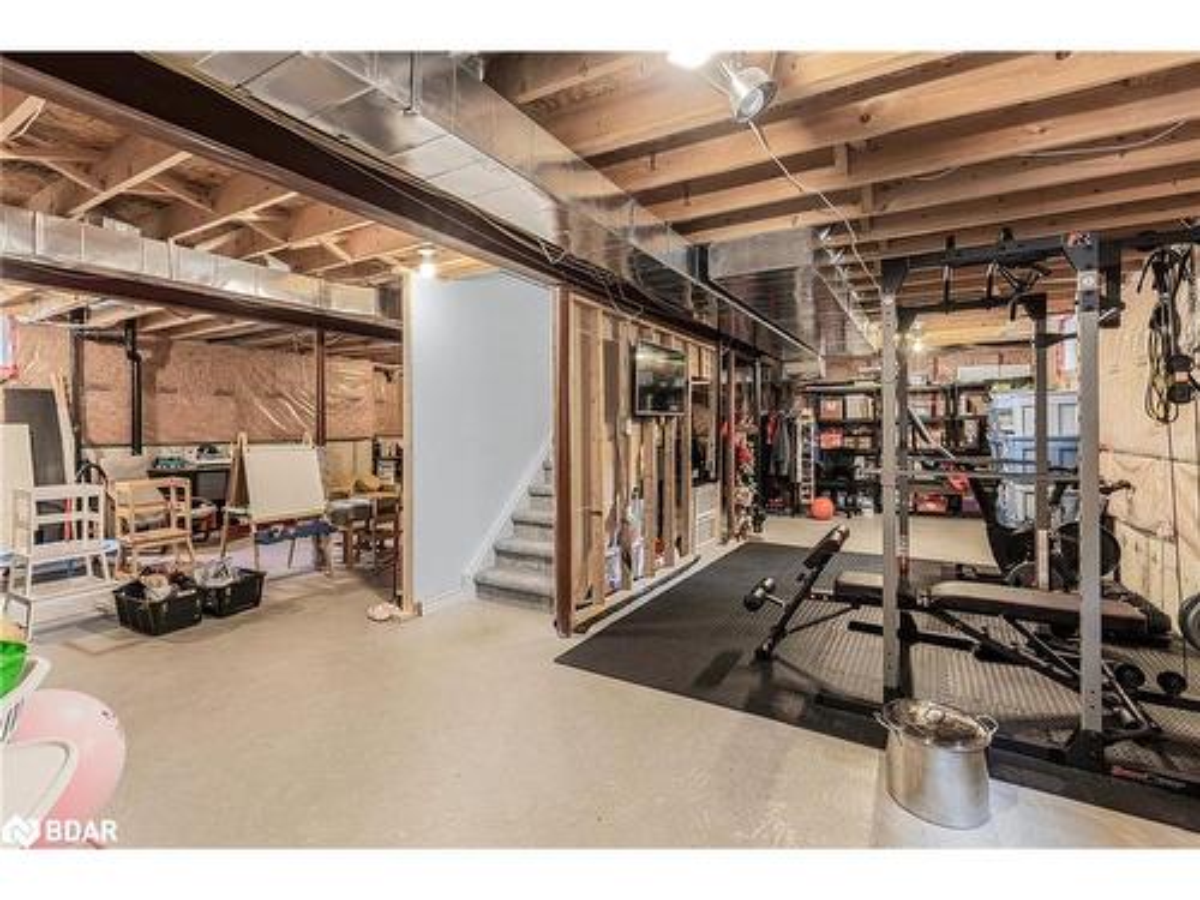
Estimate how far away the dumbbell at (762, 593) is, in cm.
333.7
